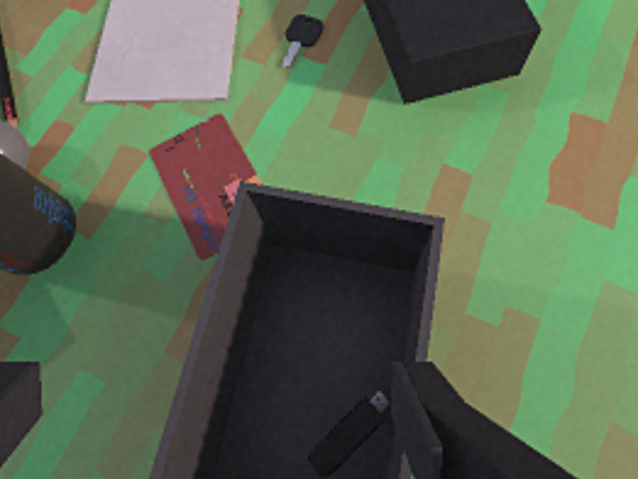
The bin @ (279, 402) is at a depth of 269 millimetres.
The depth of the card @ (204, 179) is 311 millimetres.
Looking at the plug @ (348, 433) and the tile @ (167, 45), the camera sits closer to the plug.
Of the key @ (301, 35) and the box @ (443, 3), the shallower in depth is the box.
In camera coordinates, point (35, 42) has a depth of 355 millimetres.
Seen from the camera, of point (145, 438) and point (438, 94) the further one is point (438, 94).
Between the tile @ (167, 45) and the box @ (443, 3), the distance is 190 millimetres.
